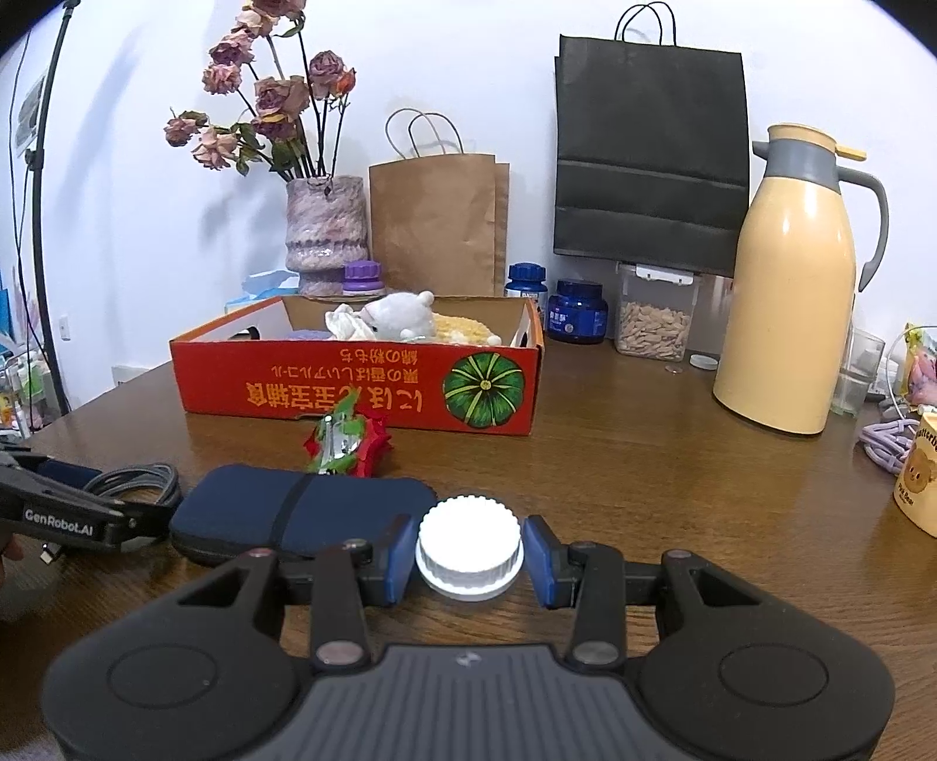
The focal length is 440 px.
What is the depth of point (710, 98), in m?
0.37
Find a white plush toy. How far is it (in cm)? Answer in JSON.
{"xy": [398, 315], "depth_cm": 35.5}
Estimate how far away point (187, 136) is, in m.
0.51
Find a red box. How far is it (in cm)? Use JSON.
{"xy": [437, 387], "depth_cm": 31.8}
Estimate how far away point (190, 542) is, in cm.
17.6
